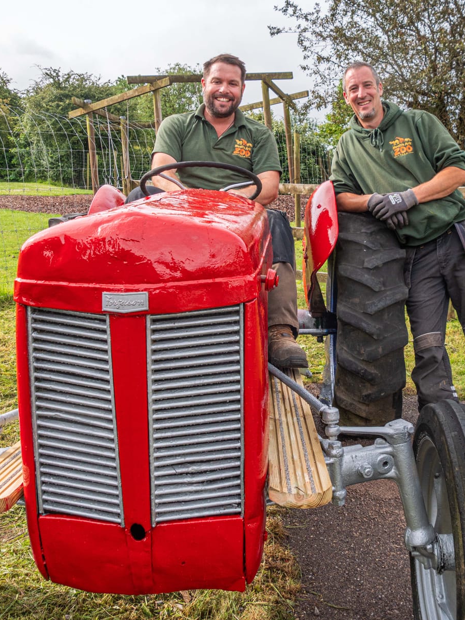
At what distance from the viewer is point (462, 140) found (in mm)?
12259

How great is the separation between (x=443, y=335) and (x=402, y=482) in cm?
116

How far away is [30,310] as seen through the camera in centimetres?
138

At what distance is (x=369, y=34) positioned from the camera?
38.1ft

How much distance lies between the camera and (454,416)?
5.43 ft

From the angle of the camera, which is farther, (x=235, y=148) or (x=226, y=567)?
(x=235, y=148)

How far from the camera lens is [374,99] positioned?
285 cm

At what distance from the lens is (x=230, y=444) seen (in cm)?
142

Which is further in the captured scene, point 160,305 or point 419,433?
point 419,433

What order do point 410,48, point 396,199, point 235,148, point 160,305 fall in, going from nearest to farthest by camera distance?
point 160,305
point 396,199
point 235,148
point 410,48

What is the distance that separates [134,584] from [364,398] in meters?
1.28

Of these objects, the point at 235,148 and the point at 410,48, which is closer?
the point at 235,148

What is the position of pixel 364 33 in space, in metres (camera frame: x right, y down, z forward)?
(2.93, -6.12, 11.69)

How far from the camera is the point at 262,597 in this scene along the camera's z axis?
205 cm

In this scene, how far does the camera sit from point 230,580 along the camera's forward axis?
1.47 m

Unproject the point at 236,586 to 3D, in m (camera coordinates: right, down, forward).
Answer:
(0.01, 0.72, 1.49)

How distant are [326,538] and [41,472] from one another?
1409 millimetres

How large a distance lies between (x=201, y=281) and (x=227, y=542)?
2.21ft

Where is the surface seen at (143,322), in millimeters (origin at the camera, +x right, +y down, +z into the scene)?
(-207, 28, 1295)

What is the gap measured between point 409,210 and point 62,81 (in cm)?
4179

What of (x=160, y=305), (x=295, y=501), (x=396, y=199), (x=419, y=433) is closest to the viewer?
(x=160, y=305)

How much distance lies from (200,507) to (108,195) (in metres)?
1.63

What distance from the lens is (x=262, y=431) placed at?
1.50 meters
